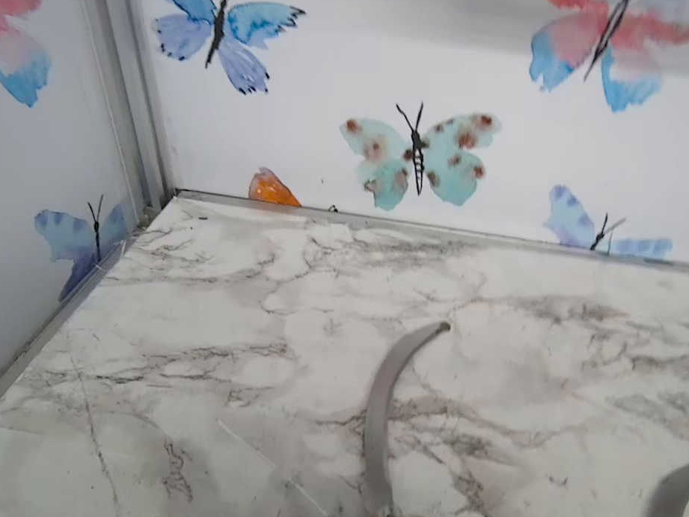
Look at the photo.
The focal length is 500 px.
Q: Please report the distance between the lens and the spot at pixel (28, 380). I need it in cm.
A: about 34.2 cm
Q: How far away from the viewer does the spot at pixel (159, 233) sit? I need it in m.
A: about 0.465 m
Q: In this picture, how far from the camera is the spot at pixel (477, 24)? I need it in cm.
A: about 41.4 cm
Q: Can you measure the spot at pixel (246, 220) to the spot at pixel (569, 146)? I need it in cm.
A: about 31.0 cm
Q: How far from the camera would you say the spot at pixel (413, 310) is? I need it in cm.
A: about 39.8 cm
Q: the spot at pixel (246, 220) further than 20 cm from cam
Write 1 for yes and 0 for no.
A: 1
